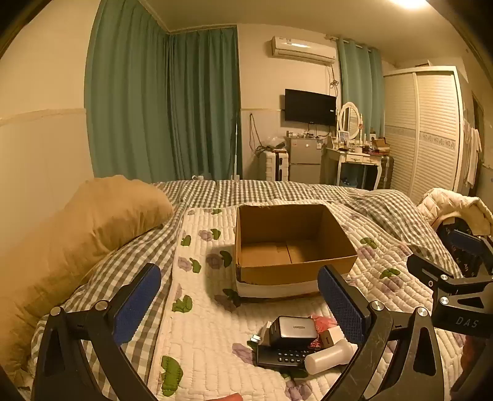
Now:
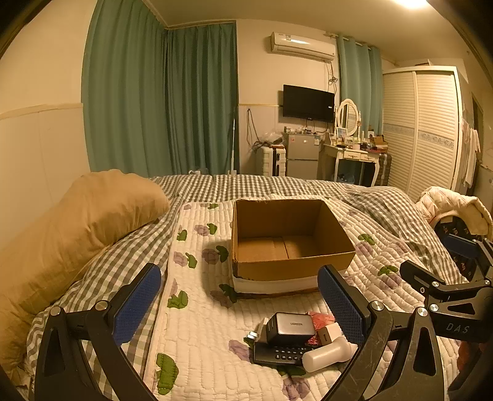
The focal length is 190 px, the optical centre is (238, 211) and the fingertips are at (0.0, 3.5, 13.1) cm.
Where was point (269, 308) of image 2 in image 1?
[272, 312]
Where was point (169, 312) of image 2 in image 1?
[174, 316]
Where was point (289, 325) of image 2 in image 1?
[292, 329]
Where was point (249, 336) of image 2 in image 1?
[252, 340]
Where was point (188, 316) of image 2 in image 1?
[192, 320]
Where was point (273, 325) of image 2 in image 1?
[276, 328]
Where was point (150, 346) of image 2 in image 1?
[155, 349]
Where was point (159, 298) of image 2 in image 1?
[163, 302]
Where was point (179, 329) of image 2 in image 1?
[183, 332]
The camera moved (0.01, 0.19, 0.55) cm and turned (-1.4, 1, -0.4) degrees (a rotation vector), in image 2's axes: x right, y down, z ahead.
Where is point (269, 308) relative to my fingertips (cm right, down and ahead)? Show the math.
Match in image 1: (272, 312)
Lens distortion: too large to triangulate
Estimated depth ≈ 31.7 cm
Right of the camera ≈ 5.6 cm
Down from the camera ≈ 18.1 cm
Offset = (right, down, depth) - fingertips = (5.6, 18.1, 31.7) - (0.0, 3.5, 13.1) = (5.6, 14.6, 18.6) cm
Between the fingers? no
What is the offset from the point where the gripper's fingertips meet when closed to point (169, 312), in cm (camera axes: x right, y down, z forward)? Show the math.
Match in image 1: (174, 316)
Lens distortion: too large to triangulate
Estimated depth ≈ 21.4 cm
Right of the camera ≈ -9.2 cm
Down from the camera ≈ 13.5 cm
Offset = (right, down, depth) - fingertips = (-9.2, 13.5, 21.4) - (0.0, 3.5, 13.1) = (-9.2, 10.0, 8.3) cm
Between the fingers? no
